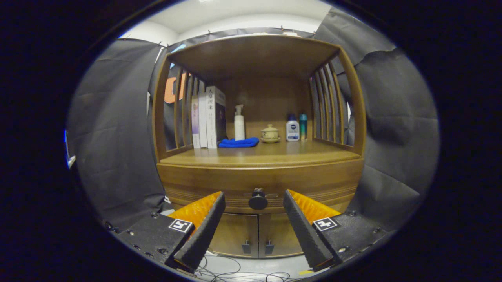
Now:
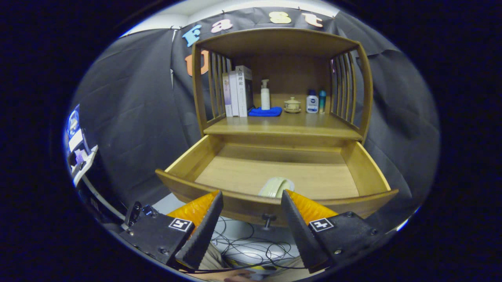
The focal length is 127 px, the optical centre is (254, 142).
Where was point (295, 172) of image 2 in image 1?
hidden
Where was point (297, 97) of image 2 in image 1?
[275, 124]
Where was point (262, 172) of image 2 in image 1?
hidden
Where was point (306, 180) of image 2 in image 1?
hidden
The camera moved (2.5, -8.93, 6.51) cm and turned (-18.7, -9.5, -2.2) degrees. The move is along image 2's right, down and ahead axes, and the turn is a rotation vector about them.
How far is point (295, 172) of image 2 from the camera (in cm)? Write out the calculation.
Same point in image 1: hidden, so can't triangulate
Depth ~ 37.1 cm
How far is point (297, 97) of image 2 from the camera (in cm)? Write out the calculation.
Same point in image 1: (275, 124)
Lens distortion: too large to triangulate
Depth ~ 59.9 cm
